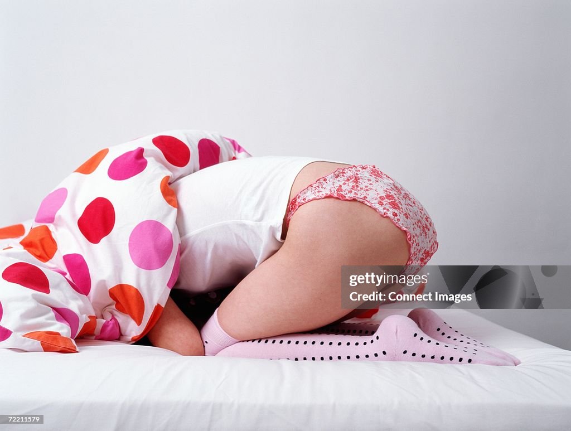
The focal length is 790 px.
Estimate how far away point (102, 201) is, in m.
1.67
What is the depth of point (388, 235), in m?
1.55
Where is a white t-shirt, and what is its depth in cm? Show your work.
Location: (232, 218)
Opposite edges: (181, 288), (277, 157)
Size in pixels = sqrt((277 - 181)^2 + (288 - 157)^2) = 162 px
True size: about 34.8 cm
Depth = focal length * true size / size in pixels = 790 * 34.8 / 162 = 169.7 cm
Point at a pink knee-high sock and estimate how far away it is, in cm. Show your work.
Location: (364, 346)
Opposite edges: (223, 349), (513, 362)
Size in pixels = sqrt((513 - 223)^2 + (362 - 349)^2) = 290 px
True size: about 57.2 cm
Depth = focal length * true size / size in pixels = 790 * 57.2 / 290 = 155.8 cm
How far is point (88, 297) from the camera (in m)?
1.64
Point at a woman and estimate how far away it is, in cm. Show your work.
Location: (302, 265)
Opposite edges: (179, 231), (516, 359)
Size in pixels = sqrt((516 - 179)^2 + (359 - 231)^2) = 360 px
True size: about 73.7 cm
Depth = focal length * true size / size in pixels = 790 * 73.7 / 360 = 161.7 cm
